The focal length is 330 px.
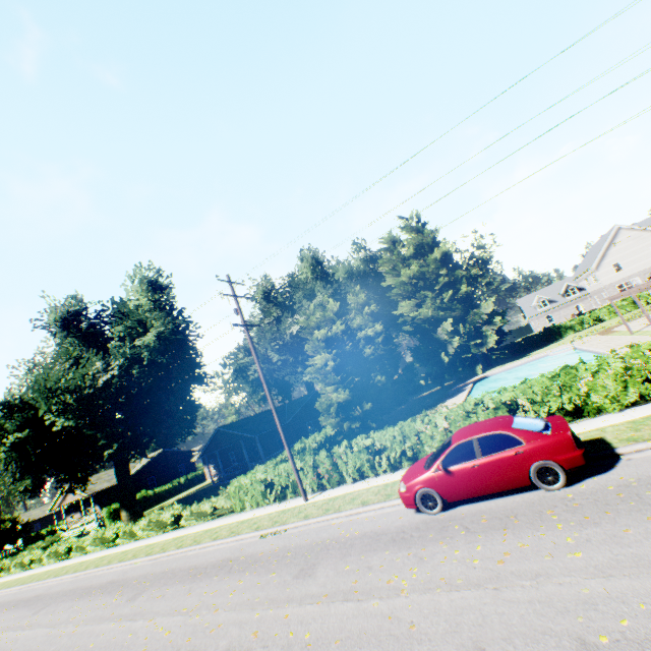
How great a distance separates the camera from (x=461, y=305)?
141ft

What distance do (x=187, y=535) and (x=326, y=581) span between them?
13.6 meters

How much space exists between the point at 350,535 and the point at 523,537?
5006 millimetres

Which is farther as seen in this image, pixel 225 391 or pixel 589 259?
pixel 225 391

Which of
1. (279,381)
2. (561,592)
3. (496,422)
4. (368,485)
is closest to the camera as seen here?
(561,592)

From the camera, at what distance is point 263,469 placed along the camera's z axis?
18156mm

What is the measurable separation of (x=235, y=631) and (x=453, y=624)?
196 inches

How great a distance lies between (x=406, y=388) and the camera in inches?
1522

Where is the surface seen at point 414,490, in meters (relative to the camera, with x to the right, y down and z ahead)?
(2.48, 4.61, 9.08)

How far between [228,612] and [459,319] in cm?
4227

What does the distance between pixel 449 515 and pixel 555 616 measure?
13.6ft

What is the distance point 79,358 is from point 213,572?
28.4 meters

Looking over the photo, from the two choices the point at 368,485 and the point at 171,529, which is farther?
the point at 171,529

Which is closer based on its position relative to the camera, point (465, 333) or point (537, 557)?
point (537, 557)

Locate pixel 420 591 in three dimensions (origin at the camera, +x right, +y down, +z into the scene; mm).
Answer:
(1767, 4941, 6047)

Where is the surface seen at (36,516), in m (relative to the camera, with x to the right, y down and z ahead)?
(-64.12, 42.26, 72.12)

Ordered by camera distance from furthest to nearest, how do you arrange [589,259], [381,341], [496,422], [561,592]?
[589,259] > [381,341] > [496,422] > [561,592]

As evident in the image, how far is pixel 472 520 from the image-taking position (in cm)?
778

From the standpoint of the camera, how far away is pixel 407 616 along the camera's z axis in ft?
18.2

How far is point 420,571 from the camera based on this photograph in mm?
6645

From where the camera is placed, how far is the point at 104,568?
720 inches

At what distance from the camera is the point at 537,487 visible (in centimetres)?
807

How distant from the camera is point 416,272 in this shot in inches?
1752
